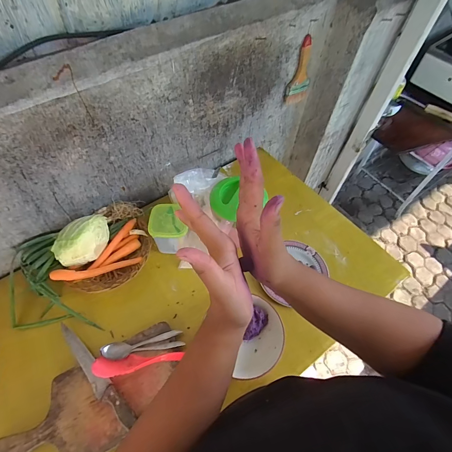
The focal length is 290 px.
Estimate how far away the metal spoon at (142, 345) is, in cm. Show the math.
Opposite edges: (100, 351), (182, 333)
Physical span across the view: about 18.1 cm
Apparent span = sqrt((182 - 100)^2 + (351 - 333)^2) = 84 px
Distance from the camera = focal length * physical span / apparent span = 290 * 18.1 / 84 = 62.5 cm
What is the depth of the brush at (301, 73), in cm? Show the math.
Opposite edges: (310, 34), (286, 103)
Physical span across the view: about 22.8 cm
Apparent span = sqrt((310 - 286)^2 + (103 - 34)^2) = 73 px
Distance from the camera = focal length * physical span / apparent span = 290 * 22.8 / 73 = 90.6 cm
